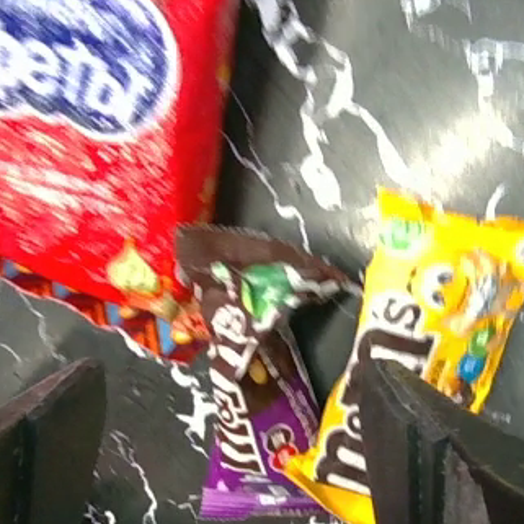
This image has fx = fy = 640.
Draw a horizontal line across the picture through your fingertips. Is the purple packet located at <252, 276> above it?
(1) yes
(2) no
(1)

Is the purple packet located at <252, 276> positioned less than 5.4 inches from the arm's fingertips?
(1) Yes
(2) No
(1)

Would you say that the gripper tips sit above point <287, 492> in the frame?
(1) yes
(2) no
(1)

